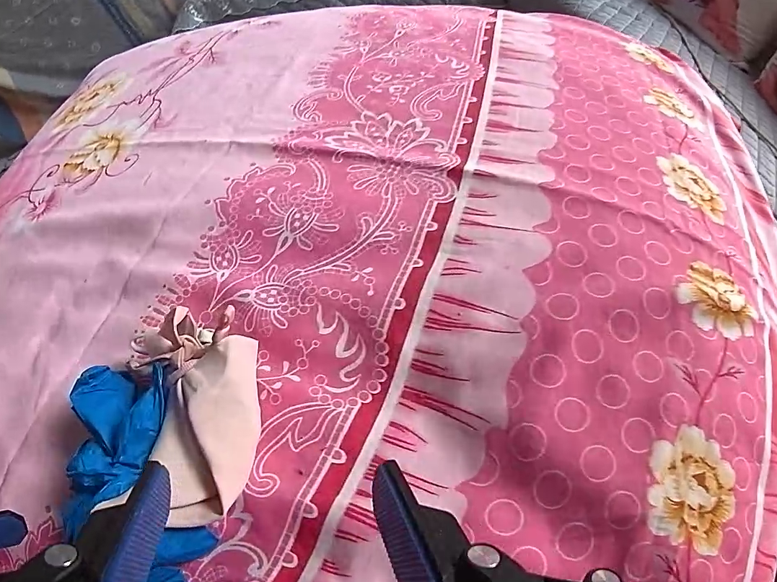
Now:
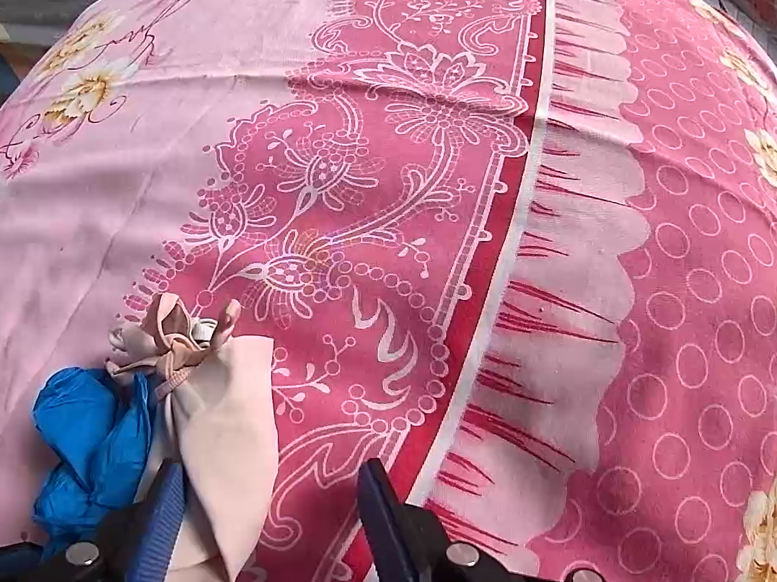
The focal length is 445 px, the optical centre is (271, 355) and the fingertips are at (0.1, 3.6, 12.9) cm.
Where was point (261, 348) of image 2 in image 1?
[249, 346]
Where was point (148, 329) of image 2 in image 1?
[164, 333]
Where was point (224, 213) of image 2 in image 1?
[221, 252]
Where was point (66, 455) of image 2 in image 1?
[96, 427]
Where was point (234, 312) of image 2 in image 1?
[230, 314]
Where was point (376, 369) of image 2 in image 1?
[335, 363]
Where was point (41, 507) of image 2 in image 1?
[74, 465]
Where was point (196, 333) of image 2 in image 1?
[201, 337]
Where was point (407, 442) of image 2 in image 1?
[358, 414]
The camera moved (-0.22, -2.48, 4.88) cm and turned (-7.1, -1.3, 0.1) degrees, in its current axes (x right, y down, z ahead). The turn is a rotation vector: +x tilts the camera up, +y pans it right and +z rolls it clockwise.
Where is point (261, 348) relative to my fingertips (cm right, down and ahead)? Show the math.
In image 1: (249, 346)
Lens distortion: small
Corrected for the turn = (249, 346) rotated by (7.1, 1.3, -0.1) degrees = (259, 290)
Shift in y = 290 - 348 = -58 px
Pixels from centre = 290 - 355 = -65 px
Depth = (focal length * move down - pixels from centre * move ahead) / shift = (445 * (-2.48) - (-65) * 4.88) / (-58) = (-1103.6 - (-317.2)) / (-58) = -786.4 / (-58) = 13.6 cm
Right of the camera = (x - centre x) * depth / focal length = (261 - 271) * 13.6 / 445 = -0.3 cm
Down from the camera = (y - centre y) * depth / focal length = (348 - 355) * 13.6 / 445 = -0.2 cm
From the fingertips = (right, down, depth) - fingertips = (-0.3, -0.2, 13.6) - (0.1, 3.6, 12.9) = (-0.4, -3.8, 0.7) cm
Between the fingers? no
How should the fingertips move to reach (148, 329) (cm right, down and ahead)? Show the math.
In image 1: (164, 333)
Lens distortion: small
Corrected for the turn = (164, 333) rotated by (7.1, 1.3, -0.1) degrees = (173, 278)
Shift in y = 278 - 329 = -51 px
Pixels from centre = 278 - 355 = -77 px
Depth = (focal length * move down - pixels from centre * move ahead) / shift = (445 * (-2.48) - (-77) * 4.88) / (-51) = (-1103.6 - (-375.76)) / (-51) = -727.84 / (-51) = 14.3 cm
Right of the camera = (x - centre x) * depth / focal length = (148 - 271) * 14.3 / 445 = -4.0 cm
Down from the camera = (y - centre y) * depth / focal length = (329 - 355) * 14.3 / 445 = -0.8 cm
From the fingertips = (right, down, depth) - fingertips = (-4.0, -0.8, 14.3) - (0.1, 3.6, 12.9) = (-4.1, -4.4, 1.4) cm
Between the fingers? no
